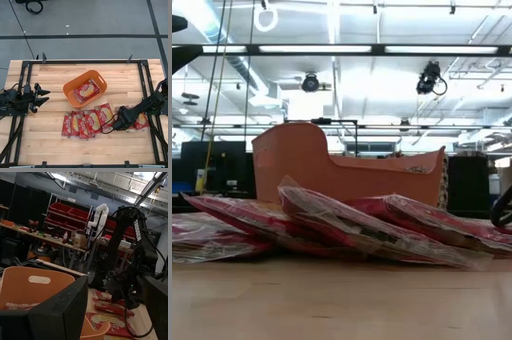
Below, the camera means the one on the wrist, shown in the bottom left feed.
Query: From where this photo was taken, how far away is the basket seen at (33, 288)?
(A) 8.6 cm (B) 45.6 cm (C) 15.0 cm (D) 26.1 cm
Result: (B) 45.6 cm
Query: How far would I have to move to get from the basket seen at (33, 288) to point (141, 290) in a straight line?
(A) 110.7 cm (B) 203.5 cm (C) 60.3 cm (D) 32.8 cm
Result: (D) 32.8 cm
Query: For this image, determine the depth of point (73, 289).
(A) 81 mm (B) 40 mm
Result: (A) 81 mm
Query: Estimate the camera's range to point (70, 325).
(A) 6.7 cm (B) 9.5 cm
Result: (A) 6.7 cm
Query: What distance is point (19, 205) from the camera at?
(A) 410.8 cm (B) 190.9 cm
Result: (A) 410.8 cm
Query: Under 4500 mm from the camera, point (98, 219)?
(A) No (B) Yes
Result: (B) Yes
